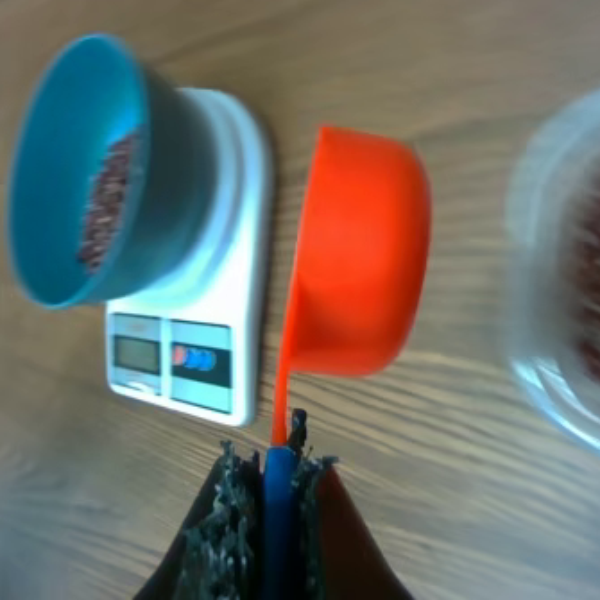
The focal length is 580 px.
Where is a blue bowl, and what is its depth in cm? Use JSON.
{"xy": [104, 99], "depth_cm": 40.6}
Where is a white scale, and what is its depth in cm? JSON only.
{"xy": [183, 328], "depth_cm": 38.8}
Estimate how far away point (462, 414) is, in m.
0.275
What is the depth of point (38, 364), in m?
0.568
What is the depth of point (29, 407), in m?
0.572
